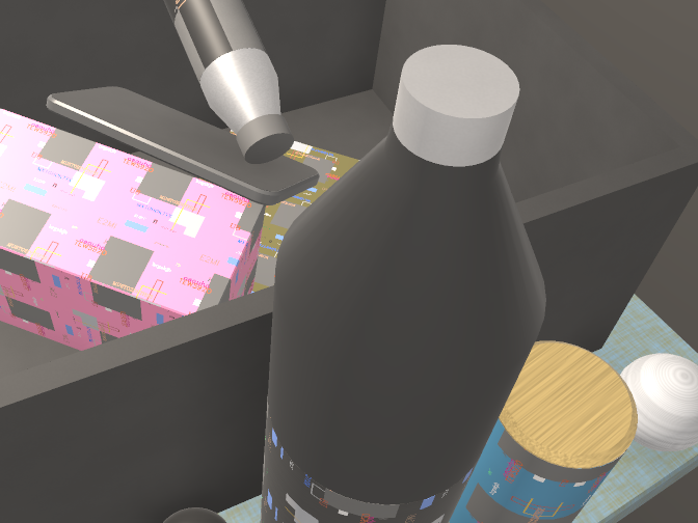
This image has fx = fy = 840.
What is the depth value of the can seen at (552, 440), in cm? Answer in a sentence.
The estimated depth of the can seen at (552, 440) from the camera is 37cm.
Give the depth of the bottle seen at (234, 74) relative to the camera. Measure in cm. Answer in a sentence.
Measured from the camera, the bottle seen at (234, 74) is 46cm away.
How far are the ball seen at (670, 402) and the phone seen at (183, 142) from each other, in cm? Answer in a sentence.
The segment joining the ball seen at (670, 402) and the phone seen at (183, 142) has a length of 31cm.
Depth estimate for the ball seen at (670, 402), please. Measure in cm. Answer in a sentence.
Measured from the camera, the ball seen at (670, 402) is 47cm away.
Find the distance between the can seen at (552, 440) and the bottle seen at (234, 74). Measure in cm. Answer in a sentence.
Measured in 3D, the distance from the can seen at (552, 440) to the bottle seen at (234, 74) is 25cm.
Pixel (417, 160) is how far from pixel (641, 438), in cm? Tell me briefly.
The 3D distance between pixel (641, 438) and pixel (417, 160) comes to 33cm.
